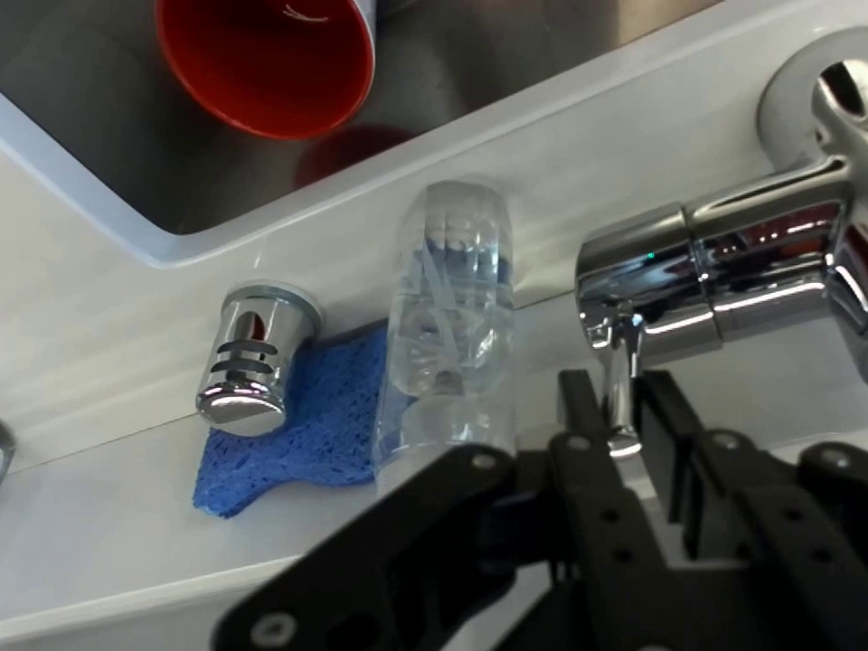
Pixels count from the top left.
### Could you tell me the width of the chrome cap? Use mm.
roughly 36 mm

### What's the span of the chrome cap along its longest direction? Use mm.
Maybe 69 mm.

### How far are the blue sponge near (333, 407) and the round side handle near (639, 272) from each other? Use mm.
155 mm or so.

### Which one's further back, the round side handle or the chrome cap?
That would be the chrome cap.

